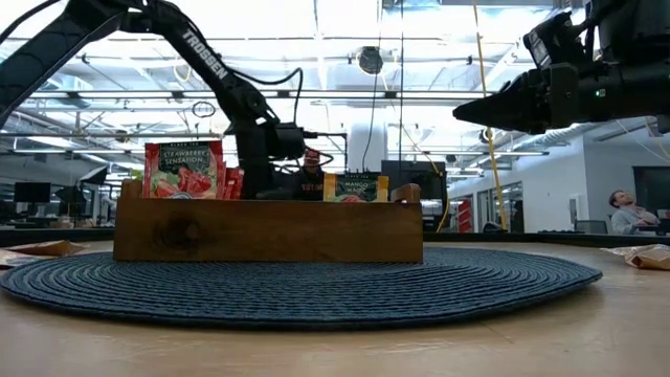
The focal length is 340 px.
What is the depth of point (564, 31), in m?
0.324
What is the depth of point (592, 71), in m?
0.338
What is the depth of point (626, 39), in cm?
34.1
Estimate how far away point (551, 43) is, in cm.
34.4
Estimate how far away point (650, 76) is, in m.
0.320
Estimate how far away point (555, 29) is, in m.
0.330
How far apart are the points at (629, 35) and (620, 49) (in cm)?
1.8
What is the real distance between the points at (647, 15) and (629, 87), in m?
0.073
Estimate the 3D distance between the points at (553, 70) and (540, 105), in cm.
5.1
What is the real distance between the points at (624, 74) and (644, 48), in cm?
4.3
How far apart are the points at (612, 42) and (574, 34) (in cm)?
6.0
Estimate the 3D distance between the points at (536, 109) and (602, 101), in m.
0.067
